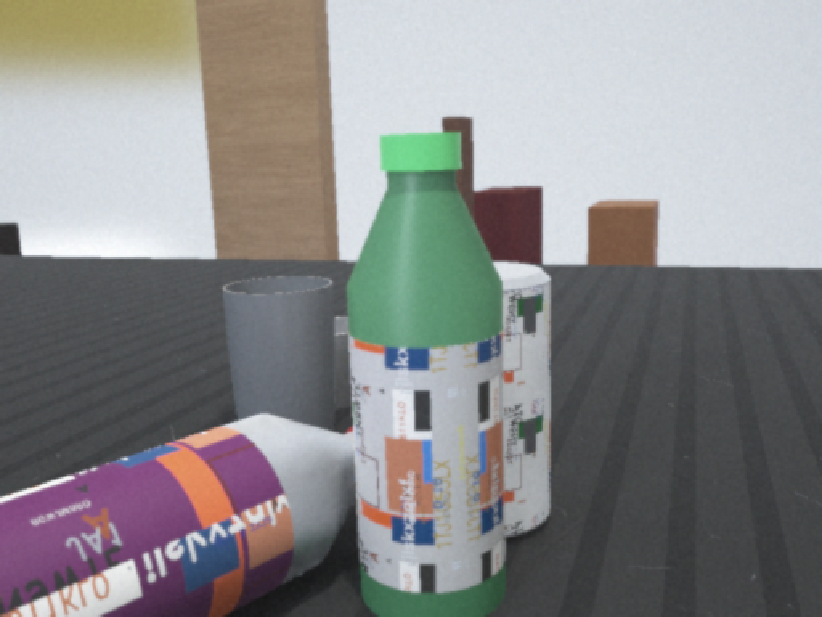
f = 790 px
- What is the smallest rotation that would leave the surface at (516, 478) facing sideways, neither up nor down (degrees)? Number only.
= 0
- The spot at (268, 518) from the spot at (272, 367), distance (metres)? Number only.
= 0.19
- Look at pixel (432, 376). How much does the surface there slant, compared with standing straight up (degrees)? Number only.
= 0
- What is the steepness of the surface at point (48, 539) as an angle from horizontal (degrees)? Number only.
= 37
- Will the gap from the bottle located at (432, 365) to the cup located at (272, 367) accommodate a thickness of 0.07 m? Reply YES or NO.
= YES
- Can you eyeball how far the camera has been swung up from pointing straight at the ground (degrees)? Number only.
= 79
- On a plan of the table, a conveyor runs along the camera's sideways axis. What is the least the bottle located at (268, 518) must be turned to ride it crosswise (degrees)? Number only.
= 42
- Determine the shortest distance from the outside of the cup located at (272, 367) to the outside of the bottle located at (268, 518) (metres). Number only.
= 0.10
